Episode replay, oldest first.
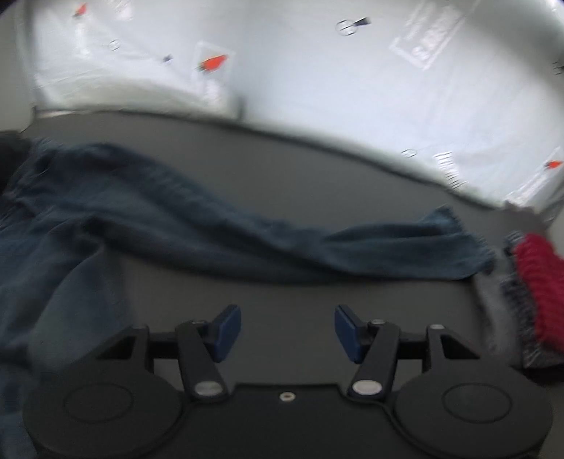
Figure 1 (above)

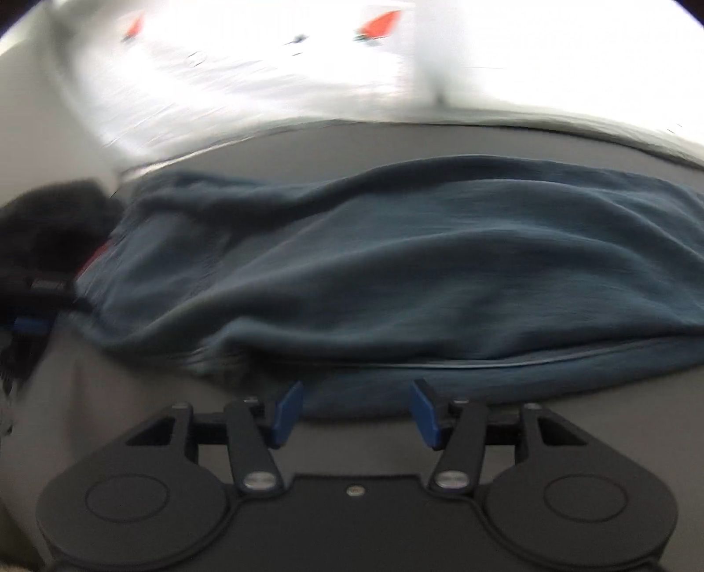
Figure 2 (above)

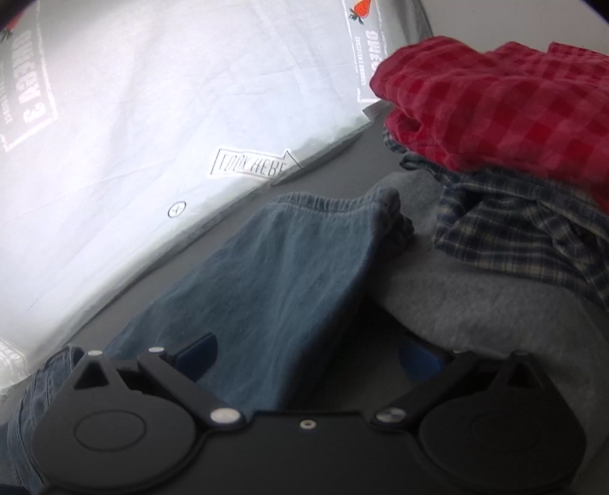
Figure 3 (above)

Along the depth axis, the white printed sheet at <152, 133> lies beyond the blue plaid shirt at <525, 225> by 161 mm.
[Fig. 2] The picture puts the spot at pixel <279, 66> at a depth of 424 mm.
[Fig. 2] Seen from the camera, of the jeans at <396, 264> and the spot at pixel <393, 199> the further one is the spot at pixel <393, 199>.
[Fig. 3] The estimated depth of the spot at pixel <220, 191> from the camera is 345 mm.
